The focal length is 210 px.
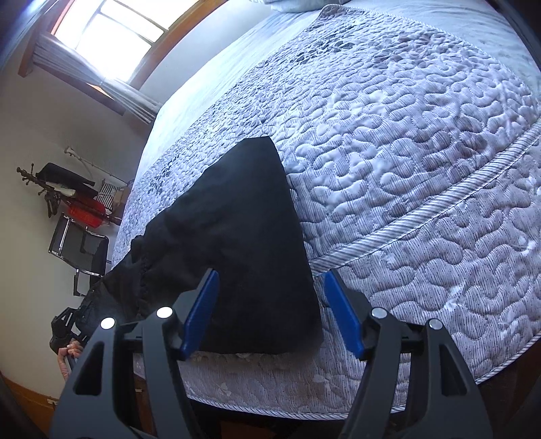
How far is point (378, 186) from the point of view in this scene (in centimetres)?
17.3

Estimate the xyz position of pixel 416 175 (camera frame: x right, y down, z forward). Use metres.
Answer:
(0.129, -0.042, 0.150)

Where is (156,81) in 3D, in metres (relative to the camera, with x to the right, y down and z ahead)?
(-1.176, -1.428, 1.500)

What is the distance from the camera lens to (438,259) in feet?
0.405

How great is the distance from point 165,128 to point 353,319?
1219mm

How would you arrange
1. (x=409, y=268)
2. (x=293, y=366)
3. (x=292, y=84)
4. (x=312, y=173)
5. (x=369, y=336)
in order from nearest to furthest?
(x=369, y=336) → (x=409, y=268) → (x=293, y=366) → (x=312, y=173) → (x=292, y=84)

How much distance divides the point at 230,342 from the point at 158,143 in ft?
3.500

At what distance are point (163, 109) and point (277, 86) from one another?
4.298 ft

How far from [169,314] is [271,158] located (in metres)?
0.174

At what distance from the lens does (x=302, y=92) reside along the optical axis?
292 mm

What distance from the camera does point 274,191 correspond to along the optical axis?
189 mm

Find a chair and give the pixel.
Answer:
(81, 250)

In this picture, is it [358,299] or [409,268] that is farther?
[409,268]

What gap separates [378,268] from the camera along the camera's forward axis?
6.05 inches

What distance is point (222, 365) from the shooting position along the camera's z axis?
20.5 cm

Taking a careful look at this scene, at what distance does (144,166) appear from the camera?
2.947ft

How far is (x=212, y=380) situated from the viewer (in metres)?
0.203

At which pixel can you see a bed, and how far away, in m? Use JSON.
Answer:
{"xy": [423, 142], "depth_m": 0.151}

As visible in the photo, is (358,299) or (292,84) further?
(292,84)
